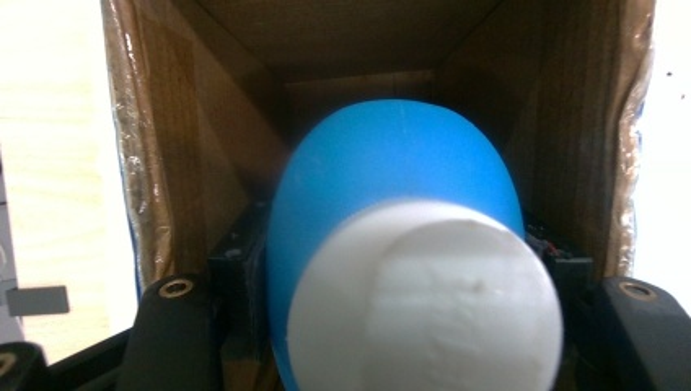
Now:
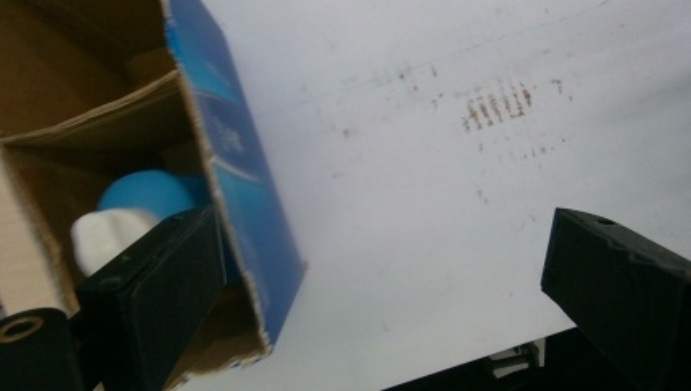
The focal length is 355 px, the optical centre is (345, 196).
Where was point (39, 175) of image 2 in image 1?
[169, 46]
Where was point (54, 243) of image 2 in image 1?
[167, 216]
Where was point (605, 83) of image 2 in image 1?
out of view
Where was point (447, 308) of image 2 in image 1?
out of view
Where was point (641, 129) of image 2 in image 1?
out of view
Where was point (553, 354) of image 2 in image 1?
out of view
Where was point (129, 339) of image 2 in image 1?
on the gripper
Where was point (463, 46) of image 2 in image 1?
out of view
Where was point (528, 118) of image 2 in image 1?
out of view
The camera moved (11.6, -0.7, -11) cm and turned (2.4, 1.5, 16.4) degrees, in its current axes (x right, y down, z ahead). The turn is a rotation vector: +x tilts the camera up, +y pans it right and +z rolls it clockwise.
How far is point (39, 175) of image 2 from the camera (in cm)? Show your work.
In image 1: (169, 46)
Lens distortion: small
Without the rotation = (169, 46) rotated by (-2.4, -1.5, -16.4) degrees = (127, 118)
Parallax in x = 127 - 39 = 88 px
Pixels from centre = 127 - 345 = -218 px
Depth = (focal length * move right - pixels from centre * move ahead) / parallax = (355 * 11.6 - (-218) * (-11)) / 88 = (4118 - 2398) / 88 = 1720 / 88 = 19.5 cm
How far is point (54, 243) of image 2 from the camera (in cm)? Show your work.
In image 1: (167, 216)
Lens distortion: small
Without the rotation = (167, 216) rotated by (-2.4, -1.5, -16.4) degrees = (170, 283)
Parallax in x = 170 - 54 = 116 px
Pixels from centre = 170 - 345 = -175 px
Depth = (focal length * move right - pixels from centre * move ahead) / parallax = (355 * 11.6 - (-175) * (-11)) / 116 = (4118 - 1925) / 116 = 2193 / 116 = 18.9 cm
